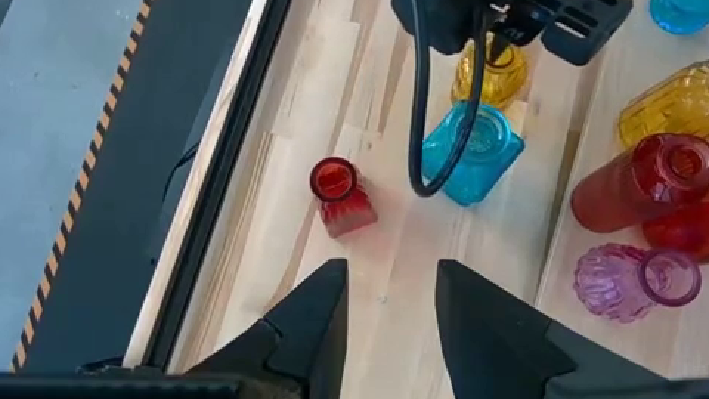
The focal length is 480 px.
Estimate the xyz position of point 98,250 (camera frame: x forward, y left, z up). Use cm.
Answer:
(136.7, 73.7, -14.7)

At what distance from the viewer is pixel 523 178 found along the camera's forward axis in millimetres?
472

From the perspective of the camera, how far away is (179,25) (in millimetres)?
1500

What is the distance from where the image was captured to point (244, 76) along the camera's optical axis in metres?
0.511

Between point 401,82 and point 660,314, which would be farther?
point 401,82

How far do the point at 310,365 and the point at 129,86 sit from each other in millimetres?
1613

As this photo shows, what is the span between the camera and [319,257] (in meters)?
0.471

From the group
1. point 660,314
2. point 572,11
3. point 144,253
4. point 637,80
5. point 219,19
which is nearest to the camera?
point 572,11

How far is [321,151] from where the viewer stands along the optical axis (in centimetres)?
49.4

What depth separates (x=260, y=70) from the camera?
0.515 metres

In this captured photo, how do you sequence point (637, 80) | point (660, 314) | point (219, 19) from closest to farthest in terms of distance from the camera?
point (660, 314), point (637, 80), point (219, 19)

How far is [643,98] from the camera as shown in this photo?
401 millimetres

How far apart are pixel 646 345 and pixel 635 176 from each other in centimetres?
16.5

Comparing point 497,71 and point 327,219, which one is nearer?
point 327,219

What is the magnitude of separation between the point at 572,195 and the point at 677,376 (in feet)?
0.541

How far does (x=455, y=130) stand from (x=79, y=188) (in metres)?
1.385

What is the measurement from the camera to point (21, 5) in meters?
1.600

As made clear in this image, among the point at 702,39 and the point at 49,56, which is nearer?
the point at 702,39

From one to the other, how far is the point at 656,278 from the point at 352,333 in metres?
0.259

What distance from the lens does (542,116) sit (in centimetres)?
48.4

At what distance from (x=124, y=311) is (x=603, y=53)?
1.302 meters

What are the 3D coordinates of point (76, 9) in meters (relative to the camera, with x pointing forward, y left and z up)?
(1.574, 0.927, 0.632)

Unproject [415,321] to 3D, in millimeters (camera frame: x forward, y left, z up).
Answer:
(451, -58, -115)
